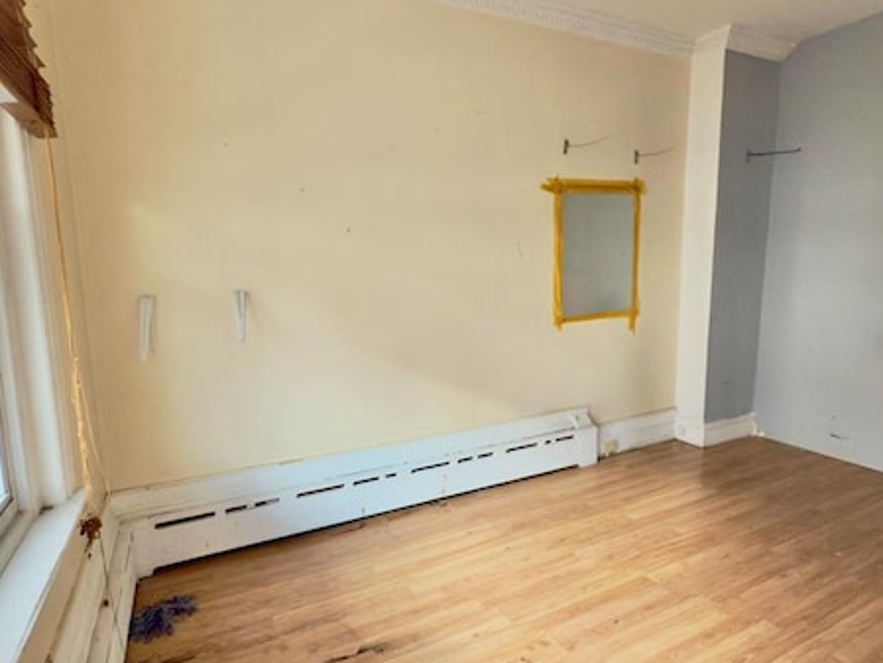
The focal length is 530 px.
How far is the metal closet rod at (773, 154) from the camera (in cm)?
333.2
